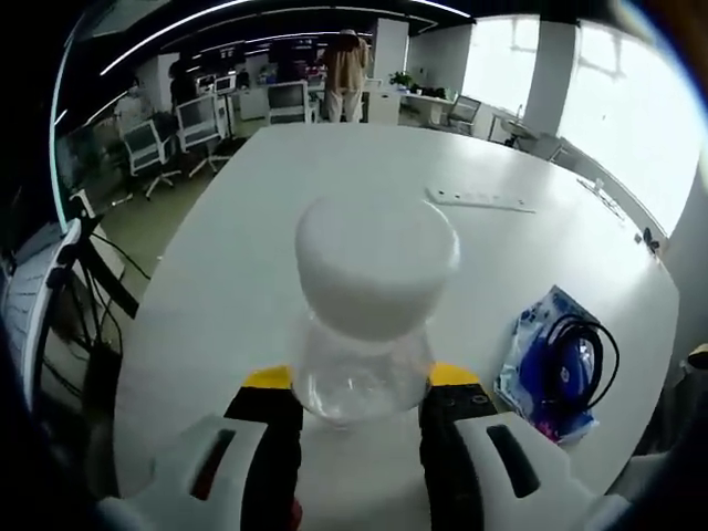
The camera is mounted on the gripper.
How far does the camera sit from pixel (368, 115), in m?
2.50

From the camera, how far is pixel (228, 262), in m?
0.26

depth of pixel (464, 398)
In m, please.
0.07

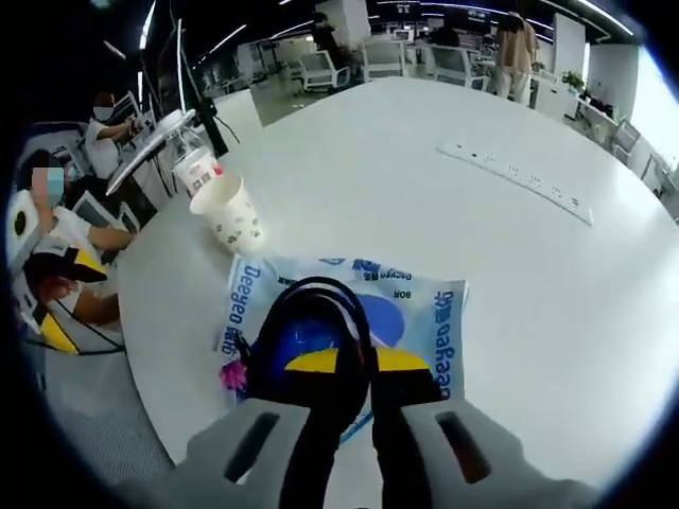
How far does the camera sit from pixel (229, 157), in m?
0.44

From the camera, how far is pixel (390, 67), in m?
2.06

depth of pixel (237, 208)
In m, please.
0.19

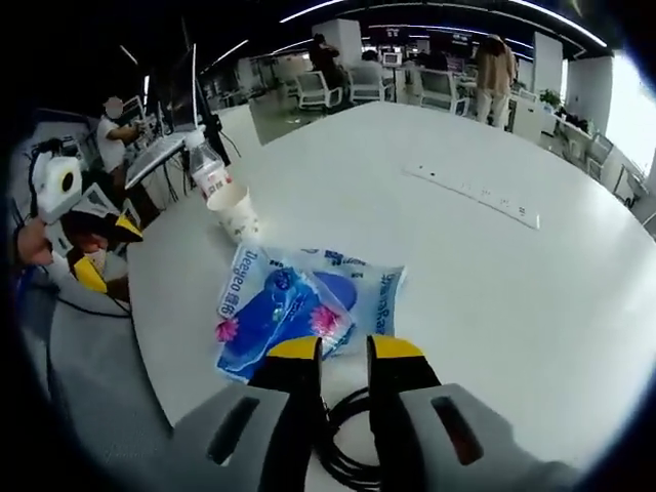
How far does the camera sit from pixel (231, 93), in m?
3.93

From the camera, how far is pixel (272, 78), in m?
3.91

depth of pixel (434, 223)
In m, please.
0.30

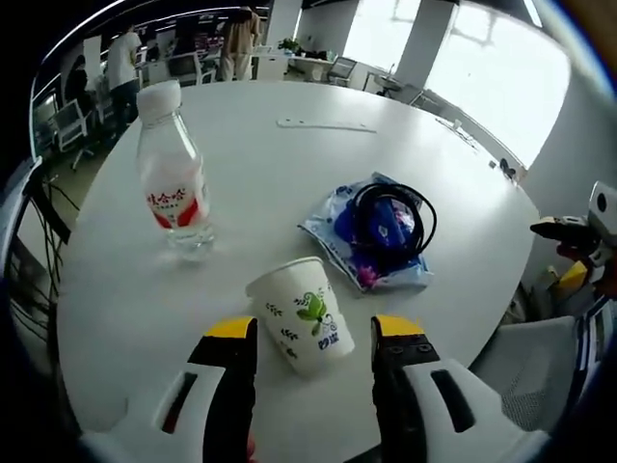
How far does the camera sit from pixel (186, 154), in m?
0.11

From the camera, how far is pixel (398, 79), in m?
2.25

depth of pixel (253, 86)
In m, please.
0.66

